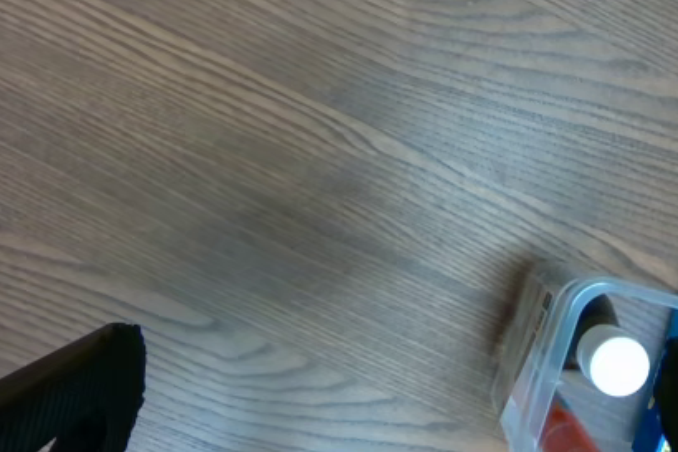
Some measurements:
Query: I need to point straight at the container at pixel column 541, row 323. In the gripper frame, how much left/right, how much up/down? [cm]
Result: Move 8 centimetres right and 14 centimetres down.
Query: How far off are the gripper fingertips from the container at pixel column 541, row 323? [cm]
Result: Estimated at 22 centimetres.
